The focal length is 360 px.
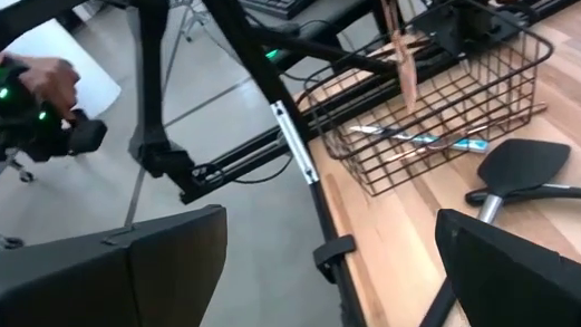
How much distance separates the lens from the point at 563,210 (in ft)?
1.288

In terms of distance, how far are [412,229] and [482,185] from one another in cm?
10.7

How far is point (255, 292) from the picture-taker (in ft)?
5.218

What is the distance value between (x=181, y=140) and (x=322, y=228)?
269.3 centimetres

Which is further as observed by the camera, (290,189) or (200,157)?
(200,157)

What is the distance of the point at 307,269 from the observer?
1.542 meters

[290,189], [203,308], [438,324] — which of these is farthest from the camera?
[290,189]

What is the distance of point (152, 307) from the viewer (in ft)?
0.209

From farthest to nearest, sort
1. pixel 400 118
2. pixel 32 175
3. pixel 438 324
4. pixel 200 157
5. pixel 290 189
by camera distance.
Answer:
1. pixel 32 175
2. pixel 200 157
3. pixel 290 189
4. pixel 400 118
5. pixel 438 324

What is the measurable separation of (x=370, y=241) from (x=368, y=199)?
0.072 metres

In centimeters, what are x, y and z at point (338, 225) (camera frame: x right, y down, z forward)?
(7.1, 9.2, 53.4)

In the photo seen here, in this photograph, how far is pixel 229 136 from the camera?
2706mm

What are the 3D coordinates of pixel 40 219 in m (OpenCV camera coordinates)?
(-2.210, 0.493, 3.254)

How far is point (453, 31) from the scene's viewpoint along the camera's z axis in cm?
64.3

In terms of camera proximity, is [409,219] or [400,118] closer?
[409,219]

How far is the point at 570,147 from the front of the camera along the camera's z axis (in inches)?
16.84

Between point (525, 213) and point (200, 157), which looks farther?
point (200, 157)

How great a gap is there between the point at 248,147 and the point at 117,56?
5.158 metres

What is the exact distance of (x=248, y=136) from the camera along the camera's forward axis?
2.580m

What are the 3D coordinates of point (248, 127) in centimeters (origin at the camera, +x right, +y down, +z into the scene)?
(-30.8, -26.2, 266.7)

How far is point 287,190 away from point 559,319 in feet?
6.211

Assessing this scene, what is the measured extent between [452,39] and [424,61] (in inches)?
2.44

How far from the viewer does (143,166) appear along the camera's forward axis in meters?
0.672
